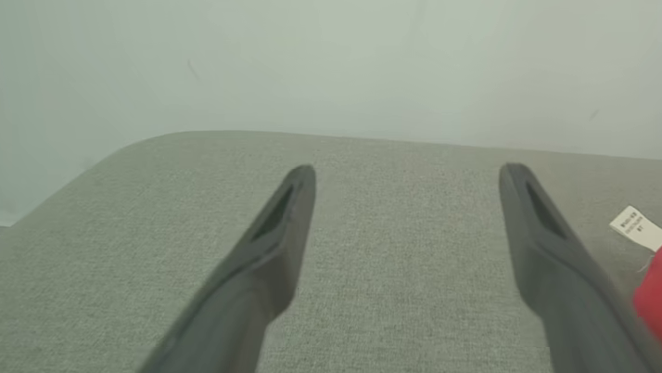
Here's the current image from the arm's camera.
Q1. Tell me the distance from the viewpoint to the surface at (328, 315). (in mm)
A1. 278mm.

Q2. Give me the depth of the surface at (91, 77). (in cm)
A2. 71.8cm.

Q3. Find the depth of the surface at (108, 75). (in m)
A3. 0.712m.

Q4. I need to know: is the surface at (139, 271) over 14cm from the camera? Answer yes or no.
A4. Yes.

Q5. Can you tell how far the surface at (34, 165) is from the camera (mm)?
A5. 807mm.

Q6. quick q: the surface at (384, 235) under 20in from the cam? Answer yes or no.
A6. Yes.

